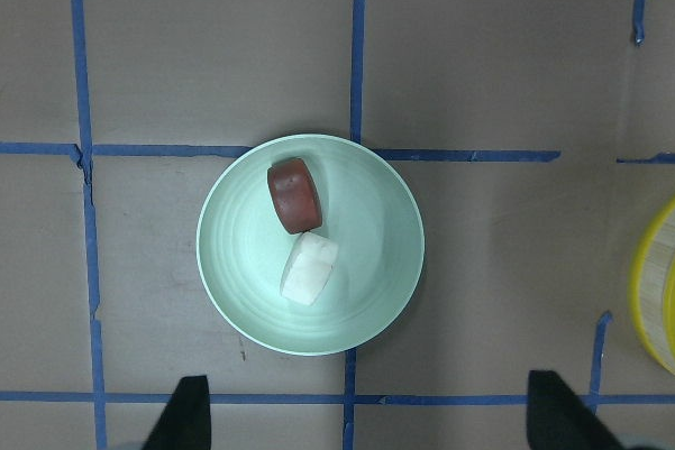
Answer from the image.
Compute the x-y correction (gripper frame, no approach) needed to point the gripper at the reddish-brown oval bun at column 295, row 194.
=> Move 3.8 cm to the left and 3.2 cm up.
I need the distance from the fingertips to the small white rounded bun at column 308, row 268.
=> I'd put it at 27.4 cm.
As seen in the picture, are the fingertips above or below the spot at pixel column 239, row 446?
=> The fingertips appear above the spot at pixel column 239, row 446 in the picture.
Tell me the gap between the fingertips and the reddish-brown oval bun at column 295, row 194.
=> The gap is 28.2 cm.
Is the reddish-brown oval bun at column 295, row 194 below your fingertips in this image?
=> No.
